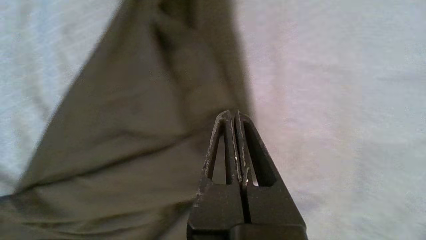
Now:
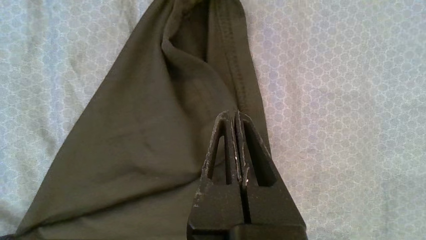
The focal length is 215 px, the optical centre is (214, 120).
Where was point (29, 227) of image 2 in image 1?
[27, 187]
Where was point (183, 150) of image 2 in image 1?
[172, 114]
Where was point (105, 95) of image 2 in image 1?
[98, 62]
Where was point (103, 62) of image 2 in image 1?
[96, 30]
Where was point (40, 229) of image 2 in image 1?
[37, 188]
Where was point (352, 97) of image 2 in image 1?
[333, 70]
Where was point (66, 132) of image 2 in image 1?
[60, 98]
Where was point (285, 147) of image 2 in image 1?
[269, 115]
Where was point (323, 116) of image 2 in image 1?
[306, 87]
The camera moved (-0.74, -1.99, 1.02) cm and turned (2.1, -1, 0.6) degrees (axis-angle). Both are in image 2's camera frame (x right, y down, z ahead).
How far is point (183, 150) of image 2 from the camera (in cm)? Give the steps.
In image 1: (172, 114)
Lens distortion: small
With the camera's turn undone = (172, 114) rotated by (-2.1, 1, -0.6) degrees = (176, 122)
Shift in y = 122 - 150 = -28 px
Pixels from centre = 122 - 120 = 2 px
Depth = (focal length · move down - pixels from centre · move ahead) / shift = (215 · (-1.99) - 2 · 1.02) / (-28) = (-427.85 - 2.04) / (-28) = -429.89 / (-28) = 15.4 cm
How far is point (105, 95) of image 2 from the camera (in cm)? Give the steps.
In image 1: (98, 62)
Lens distortion: small
With the camera's turn undone = (98, 62) rotated by (-2.1, 1, -0.6) degrees = (103, 72)
Shift in y = 72 - 95 = -23 px
Pixels from centre = 72 - 120 = -48 px
Depth = (focal length · move down - pixels from centre · move ahead) / shift = (215 · (-1.99) - (-48) · 1.02) / (-23) = (-427.85 - (-48.96)) / (-23) = -378.89 / (-23) = 16.5 cm
